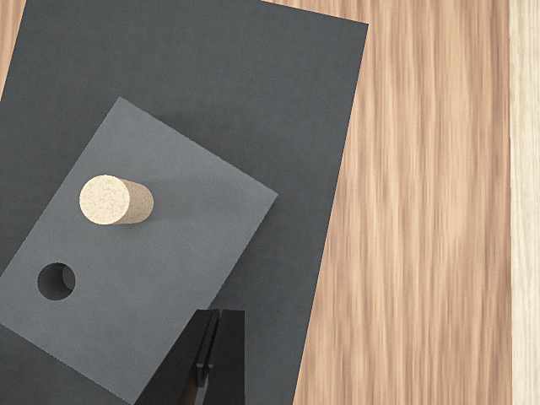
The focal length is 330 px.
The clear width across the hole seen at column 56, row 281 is 1.9 centimeters.
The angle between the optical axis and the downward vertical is 3 deg.
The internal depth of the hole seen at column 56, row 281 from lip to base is 2.1 centimeters.
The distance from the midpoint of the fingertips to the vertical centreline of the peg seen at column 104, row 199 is 6.7 centimeters.
